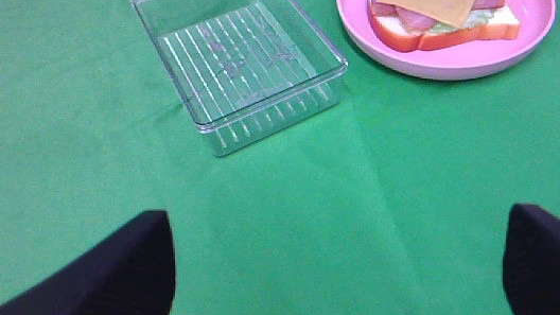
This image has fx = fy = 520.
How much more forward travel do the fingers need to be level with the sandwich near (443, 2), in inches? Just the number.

15.9

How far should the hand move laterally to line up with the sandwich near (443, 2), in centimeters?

right by 10.9

